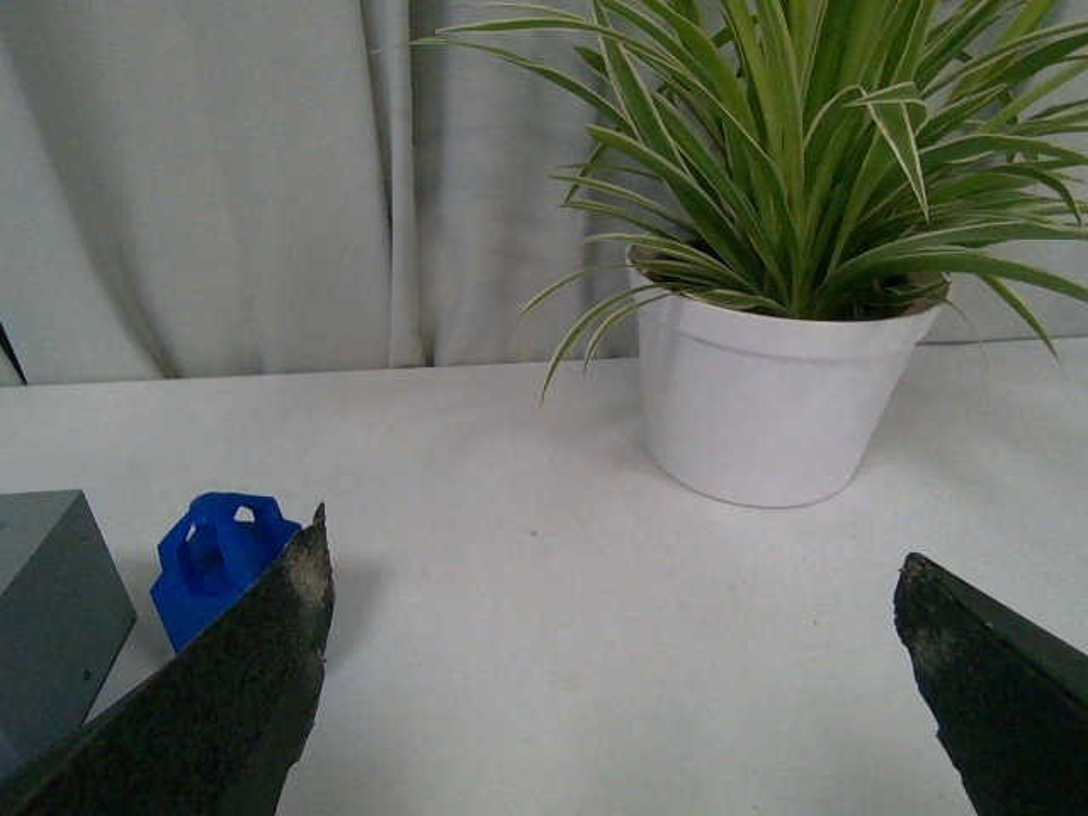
Width across the white pot located at (769, 391), please.
1) 69 millimetres 2) 140 millimetres
2) 140 millimetres
